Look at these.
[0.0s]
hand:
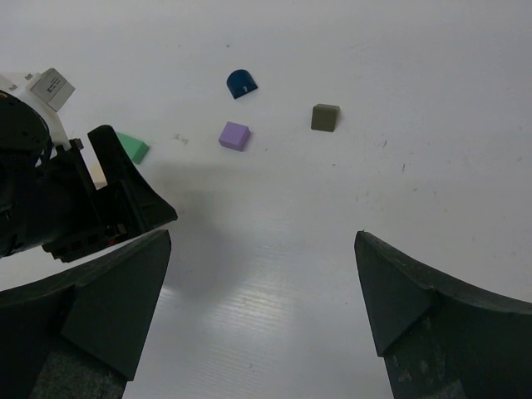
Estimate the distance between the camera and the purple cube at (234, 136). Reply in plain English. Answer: The camera is separated from the purple cube at (234, 136) by 16.0 inches.
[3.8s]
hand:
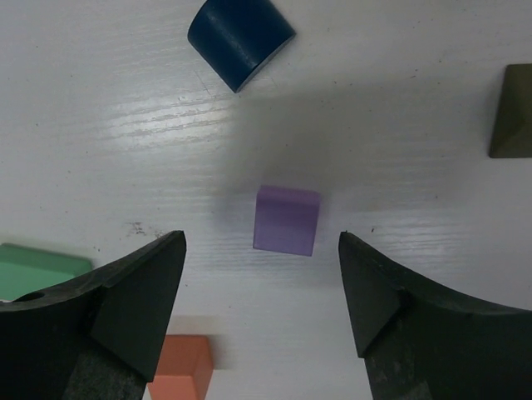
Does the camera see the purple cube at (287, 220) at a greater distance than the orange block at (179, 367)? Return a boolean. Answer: false
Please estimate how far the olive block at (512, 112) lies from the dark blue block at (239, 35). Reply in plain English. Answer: The estimated distance from the dark blue block at (239, 35) to the olive block at (512, 112) is 4.5 inches.
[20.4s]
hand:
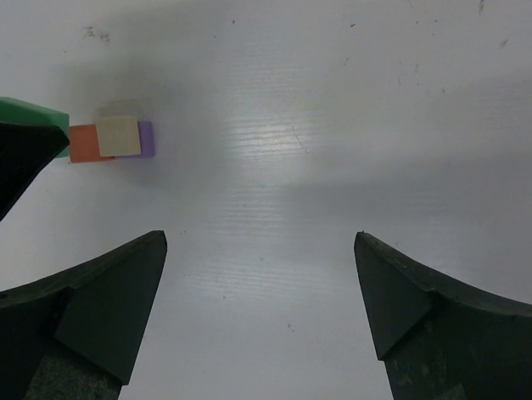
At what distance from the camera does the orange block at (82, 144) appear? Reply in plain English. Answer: The distance between the lens and the orange block at (82, 144) is 10.4 inches.
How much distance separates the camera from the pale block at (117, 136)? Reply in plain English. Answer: The range from the camera to the pale block at (117, 136) is 10.0 inches.
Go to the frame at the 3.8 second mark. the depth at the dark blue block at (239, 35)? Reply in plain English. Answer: The distance from the camera to the dark blue block at (239, 35) is 5.0 inches.
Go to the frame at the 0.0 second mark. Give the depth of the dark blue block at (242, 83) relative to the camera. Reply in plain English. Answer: Looking through the camera, the dark blue block at (242, 83) is about 17.2 inches away.
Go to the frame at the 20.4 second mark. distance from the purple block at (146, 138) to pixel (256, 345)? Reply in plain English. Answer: The purple block at (146, 138) and pixel (256, 345) are 7.8 inches apart.
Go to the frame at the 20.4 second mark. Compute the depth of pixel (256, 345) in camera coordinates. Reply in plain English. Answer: Pixel (256, 345) sits 11.4 inches from the camera.
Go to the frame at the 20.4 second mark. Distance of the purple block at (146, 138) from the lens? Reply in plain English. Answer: Relative to the camera, the purple block at (146, 138) sits at a depth of 10.7 inches.
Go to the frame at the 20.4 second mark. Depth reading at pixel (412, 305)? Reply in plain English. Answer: From where the picture was taken, pixel (412, 305) is about 3.5 inches away.
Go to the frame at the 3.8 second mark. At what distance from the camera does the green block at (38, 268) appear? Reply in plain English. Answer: The depth of the green block at (38, 268) is 7.2 inches.
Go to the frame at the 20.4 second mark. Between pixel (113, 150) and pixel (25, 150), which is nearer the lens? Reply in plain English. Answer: Comparing how far pixel (25, 150) and pixel (113, 150) are from the camera, the nearer is pixel (25, 150).
